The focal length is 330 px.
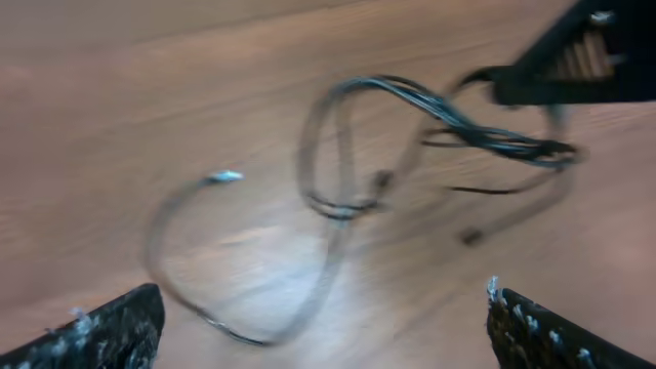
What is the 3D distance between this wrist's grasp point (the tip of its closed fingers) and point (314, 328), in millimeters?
328

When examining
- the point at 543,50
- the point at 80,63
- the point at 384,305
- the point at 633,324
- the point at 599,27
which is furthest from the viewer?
the point at 80,63

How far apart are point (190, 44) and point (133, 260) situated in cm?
35.8

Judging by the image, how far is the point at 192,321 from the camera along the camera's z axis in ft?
1.245

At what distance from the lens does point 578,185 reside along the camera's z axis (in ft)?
1.761

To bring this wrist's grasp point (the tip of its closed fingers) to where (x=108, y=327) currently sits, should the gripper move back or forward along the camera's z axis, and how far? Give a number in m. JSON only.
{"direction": "back", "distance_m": 0.023}

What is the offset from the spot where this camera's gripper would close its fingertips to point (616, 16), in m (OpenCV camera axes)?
(0.143, -0.117, 0.068)

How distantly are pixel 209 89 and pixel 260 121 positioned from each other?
0.099 m

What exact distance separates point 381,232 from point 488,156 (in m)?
0.230

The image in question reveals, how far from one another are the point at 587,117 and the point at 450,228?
1.247ft

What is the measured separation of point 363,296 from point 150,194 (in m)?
0.306

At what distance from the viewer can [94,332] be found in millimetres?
68

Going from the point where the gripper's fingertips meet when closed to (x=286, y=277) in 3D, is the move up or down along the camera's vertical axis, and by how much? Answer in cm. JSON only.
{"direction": "down", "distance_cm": 8.1}

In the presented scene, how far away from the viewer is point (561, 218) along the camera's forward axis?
50.5 cm

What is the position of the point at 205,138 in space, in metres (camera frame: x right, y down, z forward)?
(-0.178, -0.066, 0.480)

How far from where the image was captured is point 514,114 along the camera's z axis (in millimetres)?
583

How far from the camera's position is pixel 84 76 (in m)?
0.497

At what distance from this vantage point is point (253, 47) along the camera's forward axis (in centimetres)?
56.5

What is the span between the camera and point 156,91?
1.648ft

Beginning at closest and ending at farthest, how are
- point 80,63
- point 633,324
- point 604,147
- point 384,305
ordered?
point 384,305
point 633,324
point 80,63
point 604,147

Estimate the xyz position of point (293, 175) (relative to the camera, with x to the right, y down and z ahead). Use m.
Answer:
(-0.050, -0.013, 0.474)

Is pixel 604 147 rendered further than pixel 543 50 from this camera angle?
Yes

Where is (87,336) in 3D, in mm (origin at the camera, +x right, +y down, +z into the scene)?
(-48, 30, 66)

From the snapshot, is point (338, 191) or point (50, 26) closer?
point (338, 191)

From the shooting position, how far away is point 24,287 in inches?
14.60

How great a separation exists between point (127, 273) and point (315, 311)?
0.227 m

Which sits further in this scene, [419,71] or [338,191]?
[419,71]
